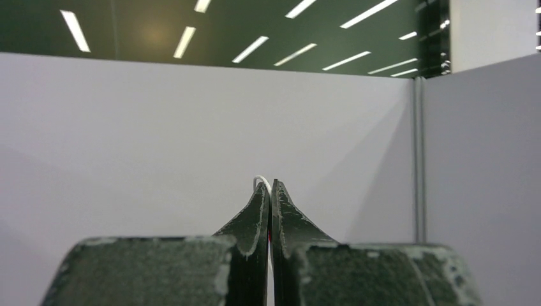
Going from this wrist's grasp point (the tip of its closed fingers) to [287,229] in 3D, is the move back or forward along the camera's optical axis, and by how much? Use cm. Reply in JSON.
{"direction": "back", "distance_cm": 6.4}

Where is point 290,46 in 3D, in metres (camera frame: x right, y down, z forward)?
(0.123, -0.835, 2.140)

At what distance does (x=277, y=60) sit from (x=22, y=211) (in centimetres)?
191.5

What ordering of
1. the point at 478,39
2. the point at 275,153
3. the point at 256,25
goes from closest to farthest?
the point at 275,153, the point at 478,39, the point at 256,25

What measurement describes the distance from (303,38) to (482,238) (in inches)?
73.04

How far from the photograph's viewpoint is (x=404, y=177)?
845 millimetres

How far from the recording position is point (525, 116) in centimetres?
63.1

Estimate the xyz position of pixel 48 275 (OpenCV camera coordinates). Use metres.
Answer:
(-0.420, 0.226, 0.504)

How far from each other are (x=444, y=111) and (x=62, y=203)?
3.163 ft

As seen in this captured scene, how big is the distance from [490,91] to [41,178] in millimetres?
1017

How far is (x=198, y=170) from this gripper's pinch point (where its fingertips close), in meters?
0.485

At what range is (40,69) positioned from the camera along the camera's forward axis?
49.5 centimetres

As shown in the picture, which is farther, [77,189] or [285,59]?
[285,59]

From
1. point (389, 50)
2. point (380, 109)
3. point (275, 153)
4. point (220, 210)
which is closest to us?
point (220, 210)

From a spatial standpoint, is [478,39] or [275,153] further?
[478,39]

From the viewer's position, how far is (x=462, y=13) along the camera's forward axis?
1.218 metres

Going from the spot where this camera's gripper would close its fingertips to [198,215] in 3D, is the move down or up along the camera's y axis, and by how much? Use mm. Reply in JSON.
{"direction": "down", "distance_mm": 117}

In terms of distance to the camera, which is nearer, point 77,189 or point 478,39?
point 77,189

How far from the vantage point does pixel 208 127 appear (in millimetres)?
610

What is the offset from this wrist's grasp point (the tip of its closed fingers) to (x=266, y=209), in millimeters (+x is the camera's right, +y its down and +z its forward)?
(-1, 2, -42)

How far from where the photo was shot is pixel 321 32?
218.2 cm

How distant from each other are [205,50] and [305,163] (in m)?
1.561

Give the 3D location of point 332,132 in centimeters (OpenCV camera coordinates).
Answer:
(15.3, -5.6, 73.7)

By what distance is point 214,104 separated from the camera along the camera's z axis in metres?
0.614

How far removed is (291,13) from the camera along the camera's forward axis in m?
2.093

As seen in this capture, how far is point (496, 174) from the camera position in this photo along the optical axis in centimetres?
68.8

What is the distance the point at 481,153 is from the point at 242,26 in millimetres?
1773
